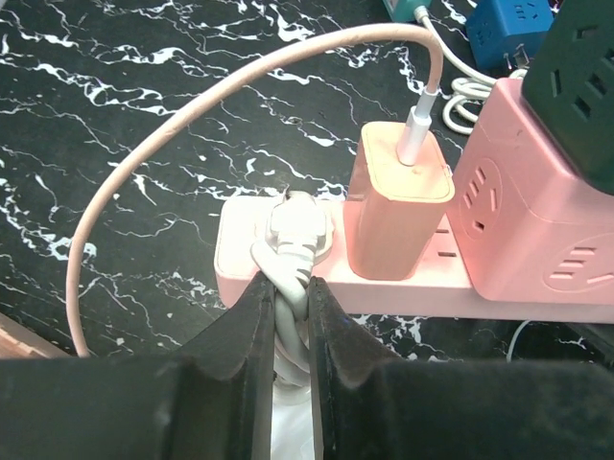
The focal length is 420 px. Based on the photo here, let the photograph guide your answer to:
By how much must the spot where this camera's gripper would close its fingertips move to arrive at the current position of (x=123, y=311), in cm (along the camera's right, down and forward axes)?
(-16.3, 5.6, 22.5)

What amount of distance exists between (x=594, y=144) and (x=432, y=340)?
32.2 cm

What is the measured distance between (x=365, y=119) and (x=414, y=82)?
73 millimetres

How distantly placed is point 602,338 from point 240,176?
320 millimetres

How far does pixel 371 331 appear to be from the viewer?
1.295 ft

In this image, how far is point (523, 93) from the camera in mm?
132

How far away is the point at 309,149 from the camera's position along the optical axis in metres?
0.426

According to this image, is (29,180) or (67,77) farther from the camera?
(67,77)

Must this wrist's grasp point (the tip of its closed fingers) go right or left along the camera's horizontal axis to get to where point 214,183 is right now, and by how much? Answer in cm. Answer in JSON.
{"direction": "left", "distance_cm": 8.6}

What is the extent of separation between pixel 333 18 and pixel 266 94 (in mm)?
121

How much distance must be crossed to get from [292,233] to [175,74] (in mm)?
356

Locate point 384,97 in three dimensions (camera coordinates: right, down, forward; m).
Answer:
(0.083, -0.143, 0.448)

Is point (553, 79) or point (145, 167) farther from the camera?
point (145, 167)

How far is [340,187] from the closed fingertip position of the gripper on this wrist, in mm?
282

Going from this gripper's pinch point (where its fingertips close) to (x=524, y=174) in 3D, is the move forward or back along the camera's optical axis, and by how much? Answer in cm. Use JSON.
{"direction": "back", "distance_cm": 2.0}

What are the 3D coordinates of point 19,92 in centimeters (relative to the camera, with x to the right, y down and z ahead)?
(-28.8, -13.8, 40.7)

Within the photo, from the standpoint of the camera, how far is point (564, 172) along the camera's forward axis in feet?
0.376

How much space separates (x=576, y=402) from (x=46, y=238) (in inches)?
17.23

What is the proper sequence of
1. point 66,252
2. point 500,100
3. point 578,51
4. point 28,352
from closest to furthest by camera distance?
point 578,51
point 500,100
point 28,352
point 66,252

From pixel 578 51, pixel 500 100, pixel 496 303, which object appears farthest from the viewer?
pixel 496 303

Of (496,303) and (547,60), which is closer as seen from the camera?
(547,60)

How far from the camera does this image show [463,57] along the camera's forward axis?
18.45 inches

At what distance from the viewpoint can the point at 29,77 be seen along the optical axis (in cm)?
41.1

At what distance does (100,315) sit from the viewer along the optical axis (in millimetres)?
371

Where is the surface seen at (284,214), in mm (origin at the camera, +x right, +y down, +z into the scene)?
(-8, -5, 144)

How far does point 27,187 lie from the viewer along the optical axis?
38.8cm

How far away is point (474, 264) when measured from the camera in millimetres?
154
